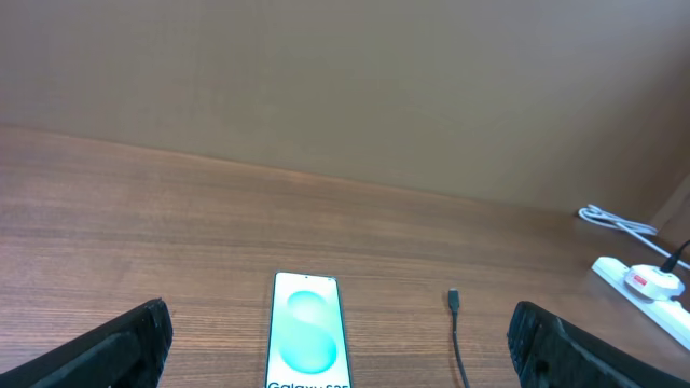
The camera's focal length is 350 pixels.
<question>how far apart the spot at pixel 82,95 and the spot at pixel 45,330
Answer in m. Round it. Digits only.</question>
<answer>0.39</answer>
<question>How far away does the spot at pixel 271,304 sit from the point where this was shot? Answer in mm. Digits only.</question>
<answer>342</answer>
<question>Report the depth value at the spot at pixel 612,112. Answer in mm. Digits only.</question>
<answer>708</answer>
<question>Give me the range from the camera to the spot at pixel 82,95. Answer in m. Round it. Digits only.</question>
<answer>0.51</answer>
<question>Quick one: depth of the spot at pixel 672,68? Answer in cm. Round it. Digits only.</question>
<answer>68</answer>
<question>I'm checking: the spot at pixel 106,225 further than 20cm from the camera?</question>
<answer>Yes</answer>
